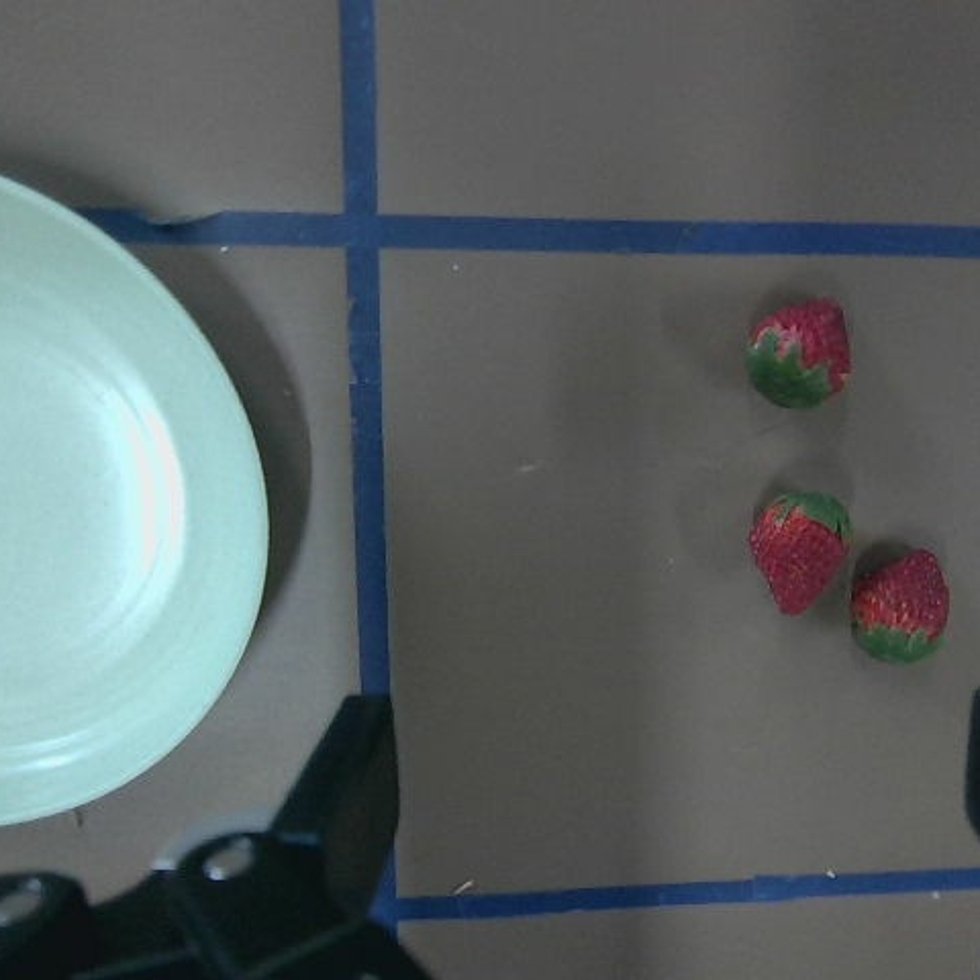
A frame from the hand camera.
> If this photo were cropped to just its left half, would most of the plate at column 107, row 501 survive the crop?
yes
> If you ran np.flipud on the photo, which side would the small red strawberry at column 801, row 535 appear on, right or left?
right
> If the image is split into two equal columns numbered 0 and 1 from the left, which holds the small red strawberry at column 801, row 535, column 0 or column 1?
column 1
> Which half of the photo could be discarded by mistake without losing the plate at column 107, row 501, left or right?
right
